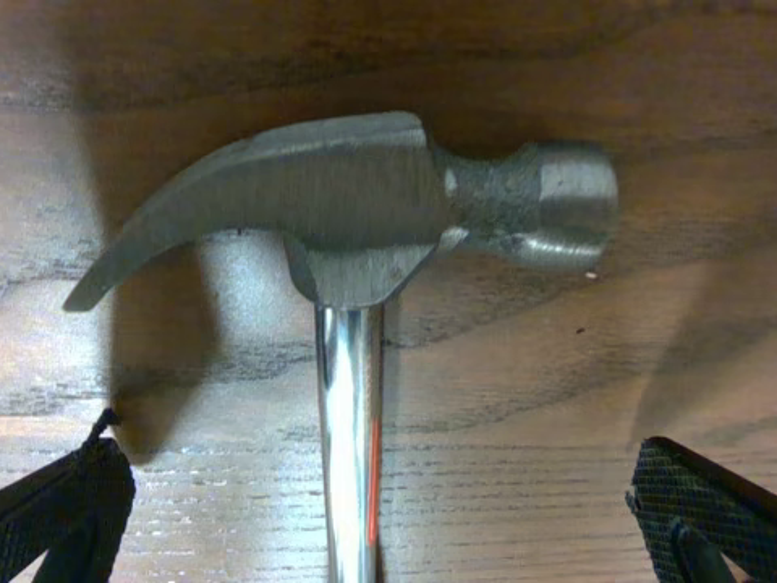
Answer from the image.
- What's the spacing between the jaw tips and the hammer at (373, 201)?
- The gap is 2.2 inches.
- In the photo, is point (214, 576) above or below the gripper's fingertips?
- In the photo, point (214, 576) is below the gripper's fingertips.
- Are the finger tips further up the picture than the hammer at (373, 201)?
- No.
